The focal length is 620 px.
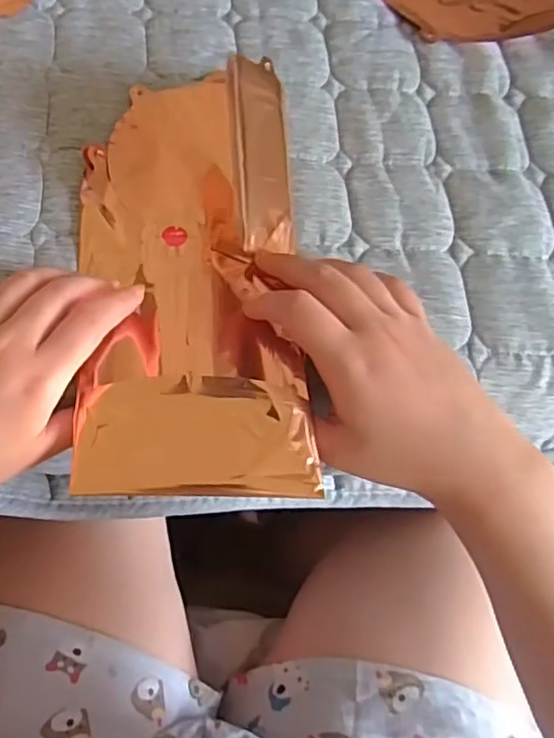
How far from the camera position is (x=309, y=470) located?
1.068 ft

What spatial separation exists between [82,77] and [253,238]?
0.175m

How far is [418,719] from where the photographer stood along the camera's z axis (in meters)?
0.514

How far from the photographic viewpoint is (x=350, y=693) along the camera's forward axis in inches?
20.67

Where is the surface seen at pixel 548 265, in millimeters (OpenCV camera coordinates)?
(159, -66, 427)

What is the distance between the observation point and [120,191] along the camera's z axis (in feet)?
1.239

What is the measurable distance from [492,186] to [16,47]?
33.7cm

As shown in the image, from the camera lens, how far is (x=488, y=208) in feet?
1.406

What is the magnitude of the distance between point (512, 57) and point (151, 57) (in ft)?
0.851

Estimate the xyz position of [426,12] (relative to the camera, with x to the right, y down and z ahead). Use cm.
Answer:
(10.4, -26.8, 48.7)

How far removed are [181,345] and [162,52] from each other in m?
0.232

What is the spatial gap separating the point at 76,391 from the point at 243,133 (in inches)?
7.10

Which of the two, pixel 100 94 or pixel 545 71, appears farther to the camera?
pixel 545 71

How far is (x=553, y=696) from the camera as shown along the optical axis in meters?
0.375

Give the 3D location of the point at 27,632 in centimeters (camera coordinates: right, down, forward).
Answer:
(-18.9, 19.6, 44.6)

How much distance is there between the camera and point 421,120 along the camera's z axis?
44.8 cm

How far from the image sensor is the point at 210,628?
615mm

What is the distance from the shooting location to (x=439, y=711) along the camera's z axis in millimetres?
518

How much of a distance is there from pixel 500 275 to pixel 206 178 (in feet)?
0.623
